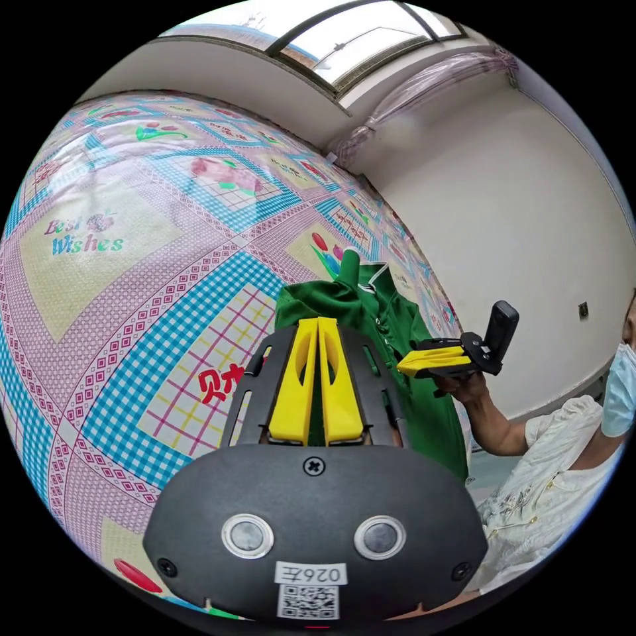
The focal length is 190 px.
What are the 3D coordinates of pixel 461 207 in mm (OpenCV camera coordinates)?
(1088, -900, 1022)

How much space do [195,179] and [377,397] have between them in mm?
413

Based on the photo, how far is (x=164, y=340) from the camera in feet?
0.448

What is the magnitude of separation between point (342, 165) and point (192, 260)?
1.669 meters

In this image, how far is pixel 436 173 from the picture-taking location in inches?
41.70

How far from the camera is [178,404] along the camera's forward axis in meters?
0.125

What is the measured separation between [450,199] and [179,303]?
1766 mm

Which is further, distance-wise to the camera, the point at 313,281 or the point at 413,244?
the point at 413,244

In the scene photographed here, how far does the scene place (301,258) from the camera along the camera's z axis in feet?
1.048

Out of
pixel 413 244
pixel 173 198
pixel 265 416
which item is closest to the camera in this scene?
pixel 265 416

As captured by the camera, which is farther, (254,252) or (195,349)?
(254,252)

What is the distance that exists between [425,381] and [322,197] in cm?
65.1

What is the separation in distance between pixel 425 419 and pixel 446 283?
4.160ft

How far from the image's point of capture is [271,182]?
0.379 metres

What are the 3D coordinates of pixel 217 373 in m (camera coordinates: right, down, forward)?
(-0.098, 0.046, 0.160)

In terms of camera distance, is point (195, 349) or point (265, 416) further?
point (195, 349)

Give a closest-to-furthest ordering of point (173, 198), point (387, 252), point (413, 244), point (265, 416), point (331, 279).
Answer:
1. point (265, 416)
2. point (173, 198)
3. point (331, 279)
4. point (387, 252)
5. point (413, 244)

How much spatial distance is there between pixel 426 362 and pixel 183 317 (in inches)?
12.46

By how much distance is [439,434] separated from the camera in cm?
38.8

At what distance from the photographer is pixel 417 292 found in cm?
78.2

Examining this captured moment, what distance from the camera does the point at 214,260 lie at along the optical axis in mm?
204

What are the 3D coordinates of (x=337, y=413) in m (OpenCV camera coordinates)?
(0.007, 0.035, 0.069)

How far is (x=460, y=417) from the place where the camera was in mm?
571
